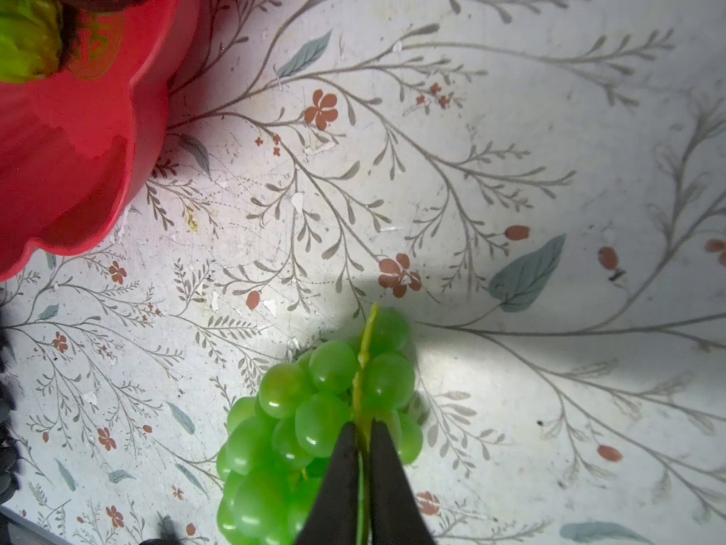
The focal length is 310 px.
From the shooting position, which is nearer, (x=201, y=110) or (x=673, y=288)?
(x=673, y=288)

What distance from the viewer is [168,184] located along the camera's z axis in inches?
6.58

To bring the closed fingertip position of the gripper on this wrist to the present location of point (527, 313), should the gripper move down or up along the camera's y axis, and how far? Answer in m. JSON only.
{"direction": "up", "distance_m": 0.033}

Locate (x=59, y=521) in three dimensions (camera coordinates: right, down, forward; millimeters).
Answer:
(-263, 202, 271)

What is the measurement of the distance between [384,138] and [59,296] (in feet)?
0.820

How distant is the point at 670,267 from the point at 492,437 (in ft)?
0.291

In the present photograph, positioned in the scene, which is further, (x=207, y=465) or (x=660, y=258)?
(x=207, y=465)

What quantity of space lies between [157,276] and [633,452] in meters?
0.241

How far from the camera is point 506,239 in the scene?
11.8 centimetres

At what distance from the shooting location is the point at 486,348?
127 mm

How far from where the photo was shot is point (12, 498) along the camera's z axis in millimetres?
294

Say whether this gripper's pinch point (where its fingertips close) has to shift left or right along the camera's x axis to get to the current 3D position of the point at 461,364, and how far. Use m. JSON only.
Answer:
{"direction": "right", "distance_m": 0.043}

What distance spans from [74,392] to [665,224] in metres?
0.356

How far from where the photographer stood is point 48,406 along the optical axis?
246mm

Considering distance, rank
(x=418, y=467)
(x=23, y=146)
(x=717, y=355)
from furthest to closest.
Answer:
(x=23, y=146) → (x=418, y=467) → (x=717, y=355)

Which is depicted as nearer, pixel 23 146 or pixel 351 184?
pixel 351 184

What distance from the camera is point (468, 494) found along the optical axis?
141 millimetres

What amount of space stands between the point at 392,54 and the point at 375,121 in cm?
2.4

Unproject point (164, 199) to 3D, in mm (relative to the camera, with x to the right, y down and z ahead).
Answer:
(-110, -38, 170)

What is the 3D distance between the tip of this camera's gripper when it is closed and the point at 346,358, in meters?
0.028

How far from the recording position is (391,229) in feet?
0.433

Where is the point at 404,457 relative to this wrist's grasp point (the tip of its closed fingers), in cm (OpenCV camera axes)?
(1.7, 2.0, 2.8)

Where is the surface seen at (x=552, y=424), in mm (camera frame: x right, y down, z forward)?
(77, 57, 124)

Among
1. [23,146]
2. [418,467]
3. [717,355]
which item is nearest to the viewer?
[717,355]

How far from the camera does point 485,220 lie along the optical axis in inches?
4.69

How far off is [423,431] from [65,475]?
0.306 meters

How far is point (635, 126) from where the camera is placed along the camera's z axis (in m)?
0.099
